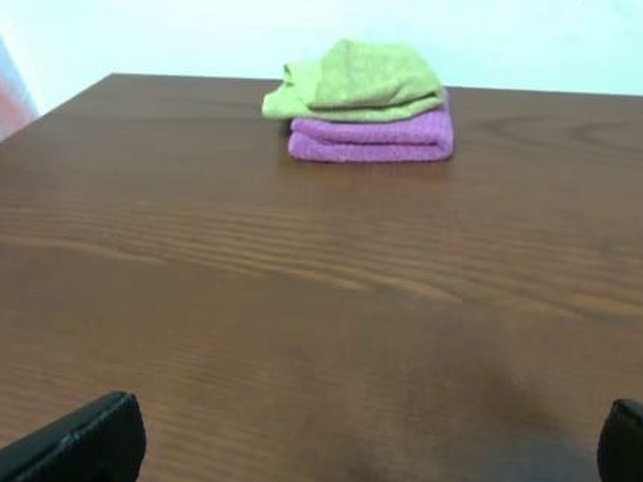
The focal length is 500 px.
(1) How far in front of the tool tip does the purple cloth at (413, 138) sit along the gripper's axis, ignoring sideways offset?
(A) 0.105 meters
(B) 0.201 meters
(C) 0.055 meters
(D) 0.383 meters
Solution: (D) 0.383 meters
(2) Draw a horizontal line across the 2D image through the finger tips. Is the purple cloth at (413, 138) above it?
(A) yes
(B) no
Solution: (A) yes
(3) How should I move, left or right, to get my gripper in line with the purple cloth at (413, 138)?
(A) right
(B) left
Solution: (A) right
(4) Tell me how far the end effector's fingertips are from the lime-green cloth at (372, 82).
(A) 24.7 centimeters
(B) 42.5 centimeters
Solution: (B) 42.5 centimeters
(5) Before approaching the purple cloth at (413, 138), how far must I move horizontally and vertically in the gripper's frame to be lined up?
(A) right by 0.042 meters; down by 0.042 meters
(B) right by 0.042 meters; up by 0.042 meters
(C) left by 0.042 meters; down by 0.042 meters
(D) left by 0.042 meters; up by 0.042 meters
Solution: (A) right by 0.042 meters; down by 0.042 meters
